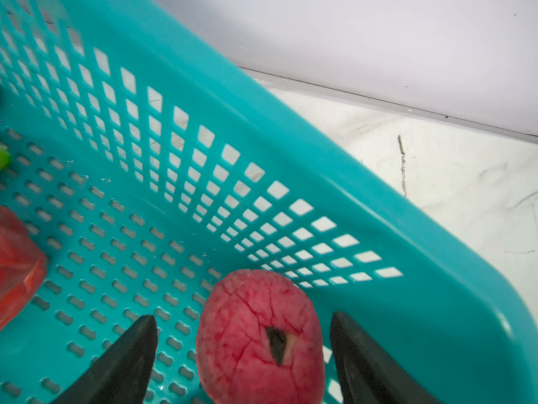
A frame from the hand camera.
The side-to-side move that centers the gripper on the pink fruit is 8 millimeters to the right.
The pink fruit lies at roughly 94 millimeters from the camera.
